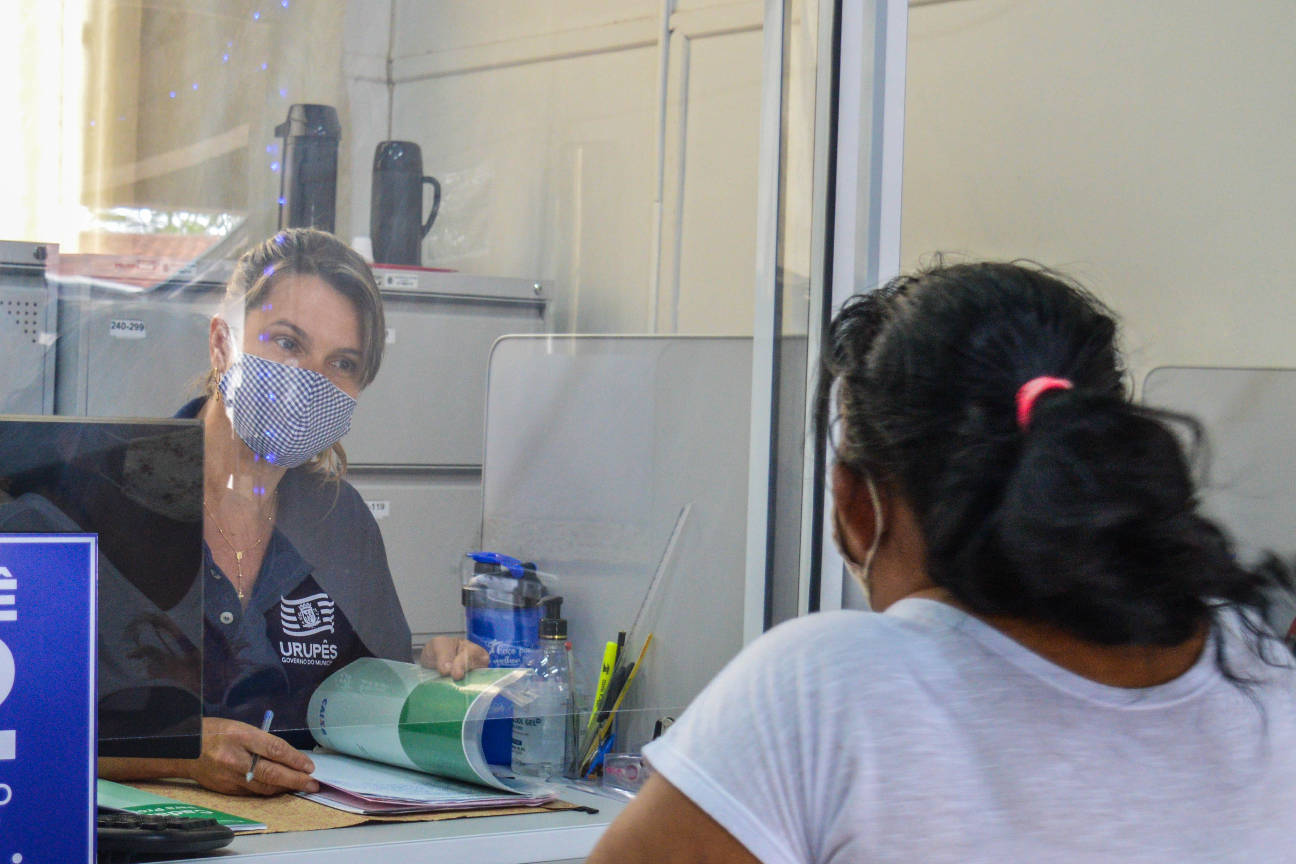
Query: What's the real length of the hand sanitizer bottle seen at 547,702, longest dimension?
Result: 0.18 m.
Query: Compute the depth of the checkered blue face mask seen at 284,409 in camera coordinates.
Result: 2.39 m.
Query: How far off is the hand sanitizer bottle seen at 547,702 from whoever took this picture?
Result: 2.50 m.
